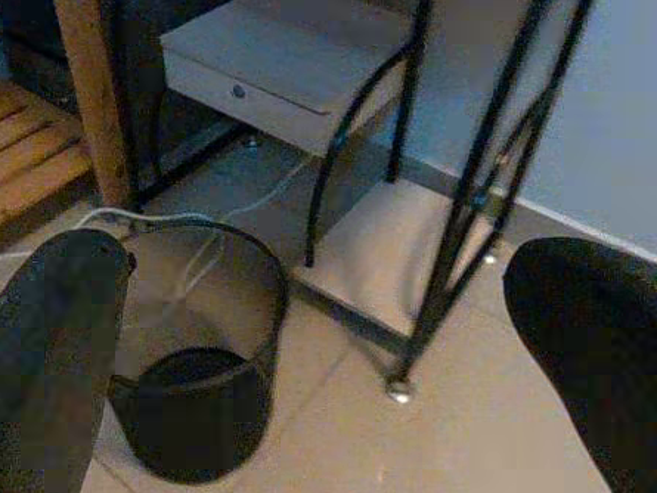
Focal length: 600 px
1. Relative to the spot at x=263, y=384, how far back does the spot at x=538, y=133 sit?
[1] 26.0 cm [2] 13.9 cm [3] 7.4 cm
[2]
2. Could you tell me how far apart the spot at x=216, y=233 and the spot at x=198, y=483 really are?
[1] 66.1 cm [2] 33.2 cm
[2]
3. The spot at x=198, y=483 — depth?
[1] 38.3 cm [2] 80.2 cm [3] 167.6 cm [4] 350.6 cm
[2]
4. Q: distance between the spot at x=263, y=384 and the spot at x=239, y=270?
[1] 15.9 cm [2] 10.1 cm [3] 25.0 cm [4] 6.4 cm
[1]
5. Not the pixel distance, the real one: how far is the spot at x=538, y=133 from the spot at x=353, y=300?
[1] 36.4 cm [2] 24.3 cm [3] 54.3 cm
[1]
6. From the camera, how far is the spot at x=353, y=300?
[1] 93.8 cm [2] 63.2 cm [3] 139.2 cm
[1]
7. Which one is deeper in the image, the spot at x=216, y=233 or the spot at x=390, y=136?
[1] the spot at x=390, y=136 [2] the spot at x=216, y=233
[1]
